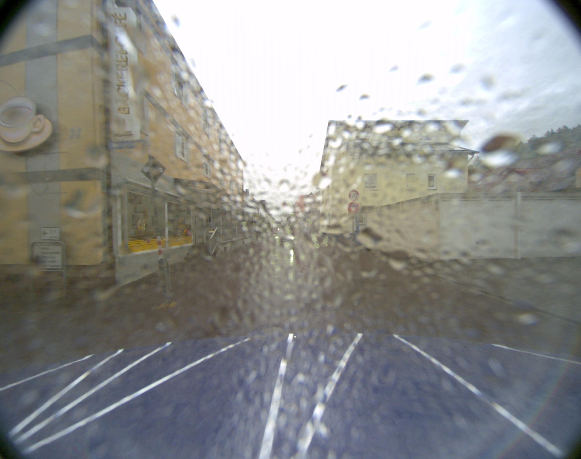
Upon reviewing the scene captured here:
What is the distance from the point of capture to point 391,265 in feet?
34.1

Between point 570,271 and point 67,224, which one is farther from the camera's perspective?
point 570,271

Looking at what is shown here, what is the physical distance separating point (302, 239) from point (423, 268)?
66.4 ft

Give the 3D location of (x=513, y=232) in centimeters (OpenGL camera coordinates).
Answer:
(799, -2, -735)

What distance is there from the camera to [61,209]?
17.1 ft

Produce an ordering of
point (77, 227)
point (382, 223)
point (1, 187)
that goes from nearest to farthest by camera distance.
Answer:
point (77, 227) → point (1, 187) → point (382, 223)

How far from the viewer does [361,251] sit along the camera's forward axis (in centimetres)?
1317

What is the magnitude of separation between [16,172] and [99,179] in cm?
232

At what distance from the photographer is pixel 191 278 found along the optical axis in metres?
7.06

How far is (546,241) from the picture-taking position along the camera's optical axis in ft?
24.5

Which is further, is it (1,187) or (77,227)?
(1,187)

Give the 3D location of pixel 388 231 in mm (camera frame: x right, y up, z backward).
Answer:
(5023, 6, -10562)

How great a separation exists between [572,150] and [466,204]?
1208 inches

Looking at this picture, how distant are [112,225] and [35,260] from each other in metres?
1.79

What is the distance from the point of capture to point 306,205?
153 feet

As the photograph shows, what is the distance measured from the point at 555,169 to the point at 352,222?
24941mm

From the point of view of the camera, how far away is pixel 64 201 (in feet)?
17.1

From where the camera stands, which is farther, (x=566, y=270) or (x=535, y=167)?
(x=535, y=167)

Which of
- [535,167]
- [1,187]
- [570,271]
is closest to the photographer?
[1,187]

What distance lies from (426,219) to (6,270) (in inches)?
523

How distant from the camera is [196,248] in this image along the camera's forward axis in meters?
10.4

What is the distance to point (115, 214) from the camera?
580 cm

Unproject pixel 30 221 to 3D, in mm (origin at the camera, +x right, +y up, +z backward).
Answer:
(-6918, 266, -5403)
